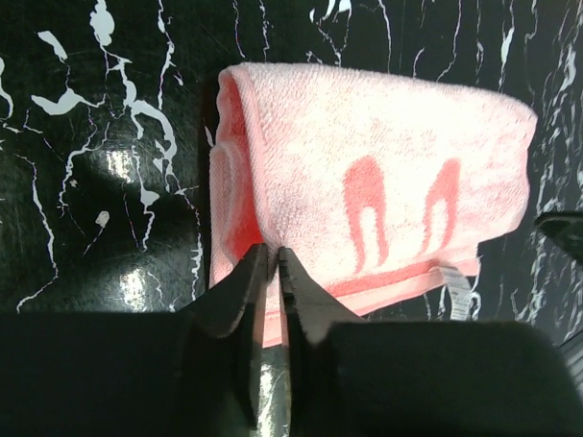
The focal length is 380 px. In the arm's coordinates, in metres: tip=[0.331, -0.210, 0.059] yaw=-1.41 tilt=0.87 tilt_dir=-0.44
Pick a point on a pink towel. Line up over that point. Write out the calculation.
Pink towel: at (381, 175)
Where the gripper would land: (235, 241)
Error right in the image ≈ 0.086 m
Error up in the image ≈ 0.028 m
Image right, in the arm's axes = (cos(yaw), sin(yaw)) = (cos(-1.41), sin(-1.41)) = (0.160, -0.987)
Image up, in the arm's axes = (-sin(yaw), cos(yaw)) = (0.987, 0.160)
Move = error right × image right + error up × image up = 0.086 × (0.160, -0.987) + 0.028 × (0.987, 0.160) = (0.041, -0.080) m
Target = tip + move = (0.331, -0.210) + (0.041, -0.080) = (0.372, -0.290) m
Distance to move = √(0.041² + (-0.080)²) = 0.090 m
Already lined up (within 0.02 m)? 0.090 ≥ 0.02, so no
